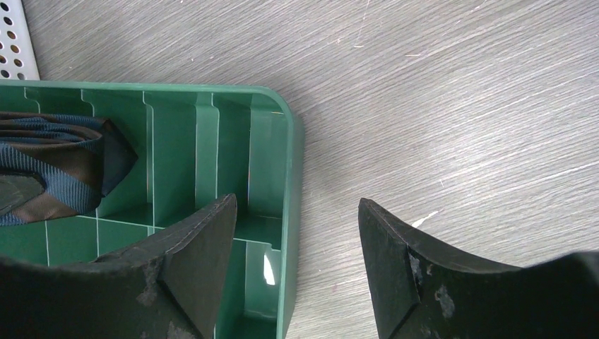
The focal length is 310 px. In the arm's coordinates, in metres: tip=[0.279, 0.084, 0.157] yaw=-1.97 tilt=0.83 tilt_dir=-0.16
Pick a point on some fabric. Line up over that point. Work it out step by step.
Fabric: pixel (71, 148)
Spot straight below the gripper: (337, 175)
Offset right in the picture ≈ -0.159 m
Offset up in the picture ≈ 0.025 m
Picture right, in the arm's axes = (cos(yaw), sin(yaw)) = (cos(-1.97), sin(-1.97)) = (-0.389, -0.921)
Picture up, in the arm's axes = (-sin(yaw), cos(yaw)) = (0.921, -0.389)
Move = offset right * picture right + offset up * picture up = -0.159 * (-0.389, -0.921) + 0.025 * (0.921, -0.389) = (0.085, 0.137) m
Goal = tip + move = (0.279, 0.084) + (0.085, 0.137) = (0.364, 0.221) m
Length of the move = sqrt(0.085^2 + 0.137^2) = 0.161 m
Lined up to begin with (within 0.02 m)? 0.161 >= 0.02, so no
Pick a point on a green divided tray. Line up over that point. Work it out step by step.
Green divided tray: pixel (198, 116)
Spot straight below the gripper: (337, 175)
Offset right in the picture ≈ -0.142 m
Offset up in the picture ≈ 0.057 m
Picture right, in the arm's axes = (cos(yaw), sin(yaw)) = (cos(-1.97), sin(-1.97)) = (-0.389, -0.921)
Picture up, in the arm's axes = (-sin(yaw), cos(yaw)) = (0.921, -0.389)
Move = offset right * picture right + offset up * picture up = -0.142 * (-0.389, -0.921) + 0.057 * (0.921, -0.389) = (0.108, 0.109) m
Goal = tip + move = (0.279, 0.084) + (0.108, 0.109) = (0.387, 0.193) m
Length of the move = sqrt(0.108^2 + 0.109^2) = 0.153 m
Lined up to begin with (within 0.02 m)? 0.153 >= 0.02, so no
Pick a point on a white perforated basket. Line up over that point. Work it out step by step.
White perforated basket: pixel (18, 56)
Spot straight below the gripper: (337, 175)
Offset right in the picture ≈ -0.343 m
Offset up in the picture ≈ 0.122 m
Picture right, in the arm's axes = (cos(yaw), sin(yaw)) = (cos(-1.97), sin(-1.97)) = (-0.389, -0.921)
Picture up, in the arm's axes = (-sin(yaw), cos(yaw)) = (0.921, -0.389)
Move = offset right * picture right + offset up * picture up = -0.343 * (-0.389, -0.921) + 0.122 * (0.921, -0.389) = (0.246, 0.268) m
Goal = tip + move = (0.279, 0.084) + (0.246, 0.268) = (0.525, 0.352) m
Length of the move = sqrt(0.246^2 + 0.268^2) = 0.364 m
Lined up to begin with (within 0.02 m)? 0.364 >= 0.02, so no
